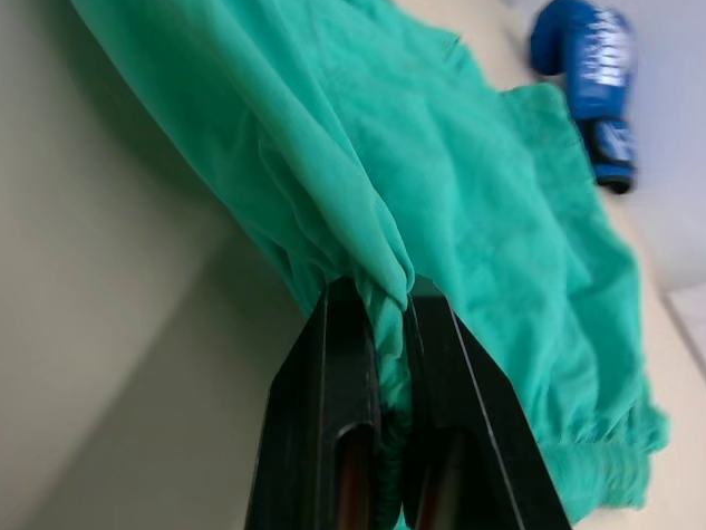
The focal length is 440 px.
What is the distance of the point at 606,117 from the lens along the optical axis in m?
0.520

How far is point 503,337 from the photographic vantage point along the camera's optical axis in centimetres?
14.5

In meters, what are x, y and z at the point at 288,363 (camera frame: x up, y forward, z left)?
(-0.014, 0.064, 0.009)

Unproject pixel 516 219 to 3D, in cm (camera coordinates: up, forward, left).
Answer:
(1.9, 17.9, -6.7)

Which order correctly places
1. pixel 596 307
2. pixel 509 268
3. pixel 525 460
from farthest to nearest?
pixel 596 307 → pixel 509 268 → pixel 525 460

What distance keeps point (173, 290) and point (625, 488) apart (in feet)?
0.627

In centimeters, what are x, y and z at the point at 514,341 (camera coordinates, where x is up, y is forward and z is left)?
(-2.6, 14.8, -5.5)

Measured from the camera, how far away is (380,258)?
70 millimetres

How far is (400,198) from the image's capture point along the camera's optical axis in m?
0.118

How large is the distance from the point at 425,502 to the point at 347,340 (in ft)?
0.083

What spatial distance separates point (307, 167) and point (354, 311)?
0.026m

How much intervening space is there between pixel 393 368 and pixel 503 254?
0.346 ft

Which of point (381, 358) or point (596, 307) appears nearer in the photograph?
point (381, 358)

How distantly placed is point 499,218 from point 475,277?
38 millimetres

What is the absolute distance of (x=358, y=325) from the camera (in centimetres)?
6.5

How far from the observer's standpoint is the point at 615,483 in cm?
17.3

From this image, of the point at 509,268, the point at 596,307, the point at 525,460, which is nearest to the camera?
the point at 525,460

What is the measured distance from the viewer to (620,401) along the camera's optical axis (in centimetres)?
18.0

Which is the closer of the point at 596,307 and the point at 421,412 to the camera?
the point at 421,412

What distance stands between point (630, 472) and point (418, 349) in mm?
172

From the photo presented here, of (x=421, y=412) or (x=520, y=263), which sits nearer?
(x=421, y=412)

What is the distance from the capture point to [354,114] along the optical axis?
12.8cm

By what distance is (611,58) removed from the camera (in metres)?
0.520
